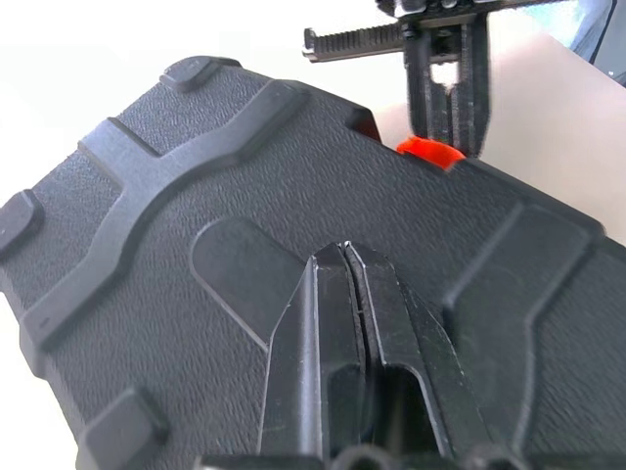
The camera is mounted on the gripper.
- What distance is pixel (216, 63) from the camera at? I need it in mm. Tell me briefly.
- About 165 millimetres.
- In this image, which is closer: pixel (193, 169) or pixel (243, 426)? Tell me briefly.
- That would be pixel (243, 426).
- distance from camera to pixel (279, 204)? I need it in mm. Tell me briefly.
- I'd say 122 millimetres.
